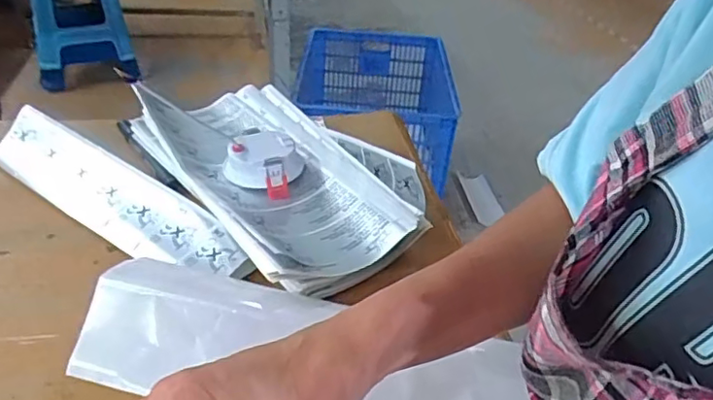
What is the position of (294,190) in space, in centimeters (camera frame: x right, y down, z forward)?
(-5.5, -0.8, 53.3)

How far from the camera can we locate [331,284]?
0.459 m

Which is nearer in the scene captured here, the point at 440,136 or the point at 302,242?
the point at 302,242

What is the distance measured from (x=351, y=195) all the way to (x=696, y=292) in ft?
1.116

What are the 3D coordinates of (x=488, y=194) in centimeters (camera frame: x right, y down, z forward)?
(47.0, -1.9, 213.5)

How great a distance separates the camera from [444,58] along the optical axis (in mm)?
2243

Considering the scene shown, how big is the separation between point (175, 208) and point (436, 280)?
285mm

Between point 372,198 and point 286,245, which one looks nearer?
point 286,245

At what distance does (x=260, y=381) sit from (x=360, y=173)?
332 mm

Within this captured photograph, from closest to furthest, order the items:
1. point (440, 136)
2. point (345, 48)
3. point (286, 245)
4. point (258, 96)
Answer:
point (286, 245) < point (258, 96) < point (440, 136) < point (345, 48)

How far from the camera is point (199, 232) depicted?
486mm

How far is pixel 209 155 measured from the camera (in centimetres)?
57.2

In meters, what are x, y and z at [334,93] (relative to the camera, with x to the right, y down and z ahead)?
(-0.086, -0.419, 2.360)

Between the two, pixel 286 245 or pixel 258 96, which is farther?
pixel 258 96

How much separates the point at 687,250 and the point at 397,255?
29.5 cm

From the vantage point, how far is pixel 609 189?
241 millimetres

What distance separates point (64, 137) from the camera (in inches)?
22.08

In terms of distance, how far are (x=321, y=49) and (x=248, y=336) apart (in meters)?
1.985

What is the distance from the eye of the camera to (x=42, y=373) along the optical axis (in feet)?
1.257

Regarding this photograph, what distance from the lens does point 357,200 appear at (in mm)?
512

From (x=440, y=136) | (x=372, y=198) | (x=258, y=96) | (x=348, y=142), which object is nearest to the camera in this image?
(x=372, y=198)

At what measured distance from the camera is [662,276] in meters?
0.210

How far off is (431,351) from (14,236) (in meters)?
0.377
